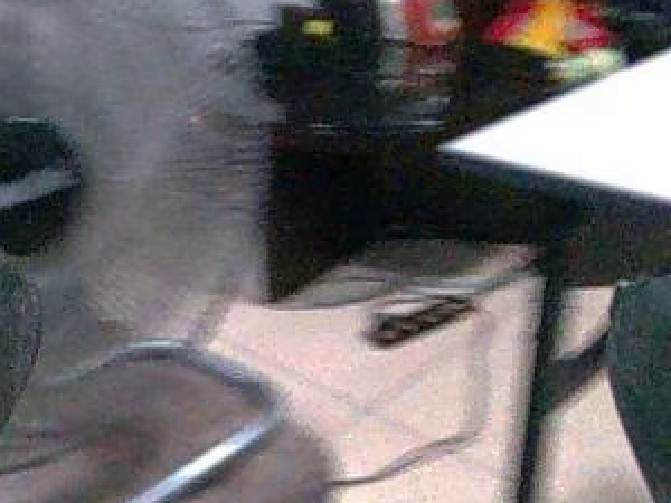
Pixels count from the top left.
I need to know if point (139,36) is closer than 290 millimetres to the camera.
No.
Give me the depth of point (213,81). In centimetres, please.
68.4 centimetres.
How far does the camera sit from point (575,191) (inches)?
23.0 inches.
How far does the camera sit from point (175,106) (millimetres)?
660 millimetres.
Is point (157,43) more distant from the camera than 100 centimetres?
No.
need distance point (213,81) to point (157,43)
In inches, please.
2.3 inches.
